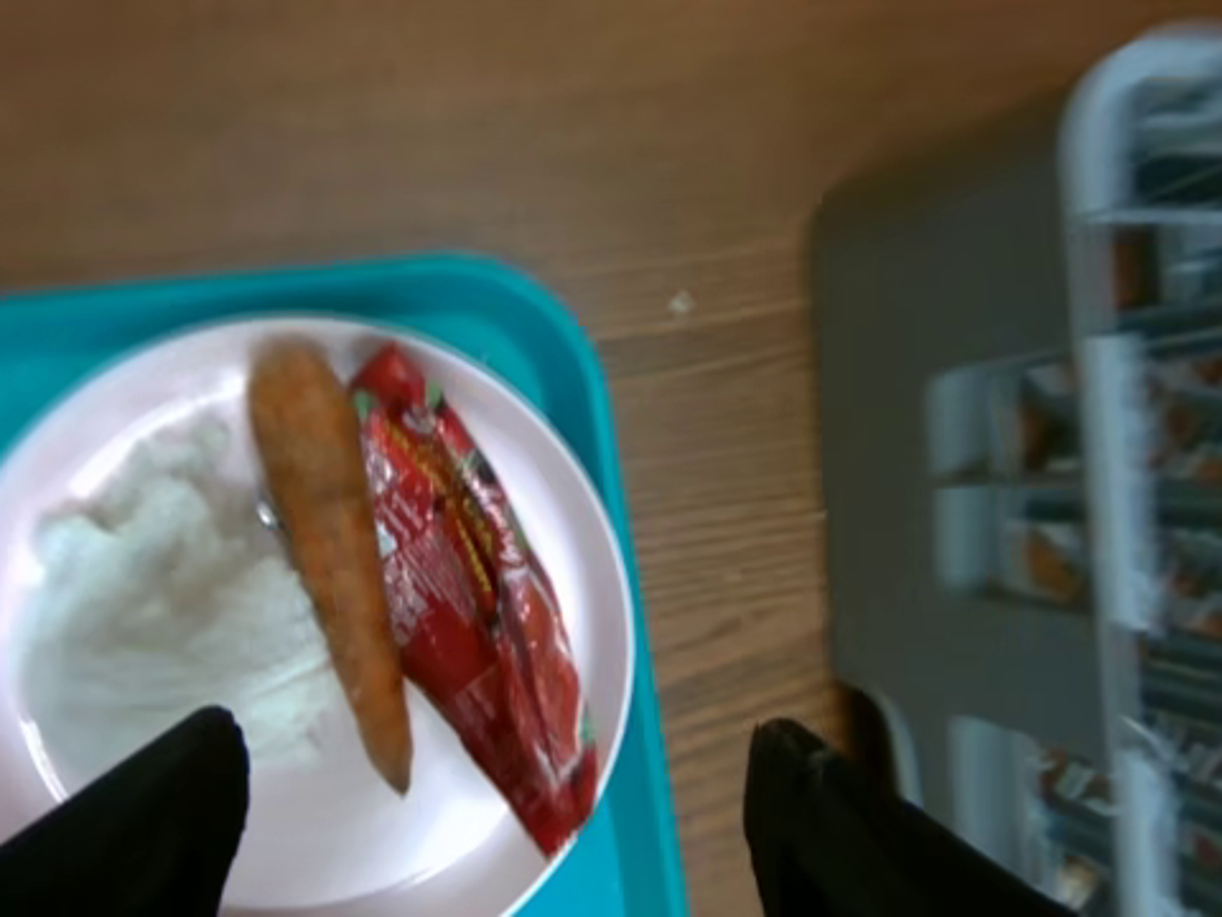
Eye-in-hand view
Q1. Scanning this image right to left, as in Arabic, would you reach the round pale plate located at (352, 852) after or before the centre?
A1. After

Q2. Would the centre of the photo get closer to the round pale plate located at (352, 852) if the round pale plate located at (352, 852) were nudged slightly leftward?
A2. No

